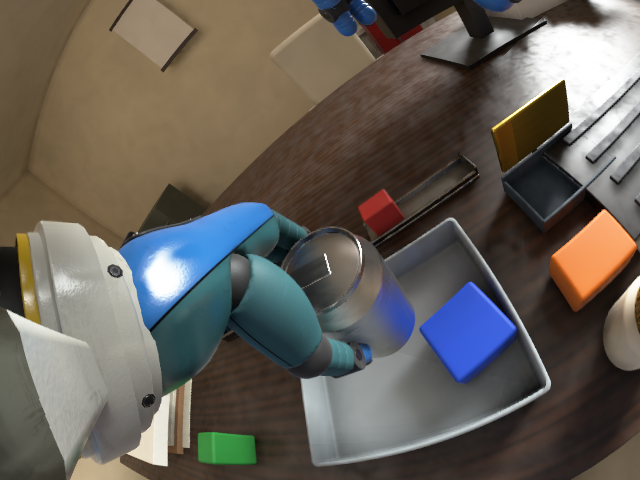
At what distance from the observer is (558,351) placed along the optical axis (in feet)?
0.534

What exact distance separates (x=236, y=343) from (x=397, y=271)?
0.382 metres

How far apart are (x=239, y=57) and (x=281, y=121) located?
0.770 meters

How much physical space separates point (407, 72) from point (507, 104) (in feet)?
1.340

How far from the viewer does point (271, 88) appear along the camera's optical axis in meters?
2.108

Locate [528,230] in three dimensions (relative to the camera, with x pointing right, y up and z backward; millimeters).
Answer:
(255, 12, -246)

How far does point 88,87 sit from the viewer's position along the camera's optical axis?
1.570 m

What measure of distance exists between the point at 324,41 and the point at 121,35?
1922 millimetres

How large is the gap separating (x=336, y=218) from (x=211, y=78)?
227.3 centimetres

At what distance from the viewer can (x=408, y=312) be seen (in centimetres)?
16.8

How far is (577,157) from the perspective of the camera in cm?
20.5

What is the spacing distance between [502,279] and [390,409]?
0.652 ft

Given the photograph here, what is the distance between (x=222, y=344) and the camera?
545 millimetres

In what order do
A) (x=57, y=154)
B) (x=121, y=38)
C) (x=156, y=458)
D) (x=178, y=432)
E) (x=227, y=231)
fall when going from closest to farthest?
(x=227, y=231) < (x=156, y=458) < (x=178, y=432) < (x=121, y=38) < (x=57, y=154)

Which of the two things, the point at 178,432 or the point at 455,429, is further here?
the point at 178,432

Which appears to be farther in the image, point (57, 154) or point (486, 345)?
point (57, 154)

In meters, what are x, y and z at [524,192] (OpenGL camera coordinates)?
(0.270, 0.063, -0.264)

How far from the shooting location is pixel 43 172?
1.946 metres

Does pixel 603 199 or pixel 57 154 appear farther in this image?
pixel 57 154

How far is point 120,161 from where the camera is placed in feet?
7.349

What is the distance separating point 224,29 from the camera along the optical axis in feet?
5.349

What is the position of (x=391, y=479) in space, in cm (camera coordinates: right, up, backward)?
(8.1, -27.0, -19.6)

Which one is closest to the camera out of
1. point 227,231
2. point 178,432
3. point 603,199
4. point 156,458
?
point 227,231
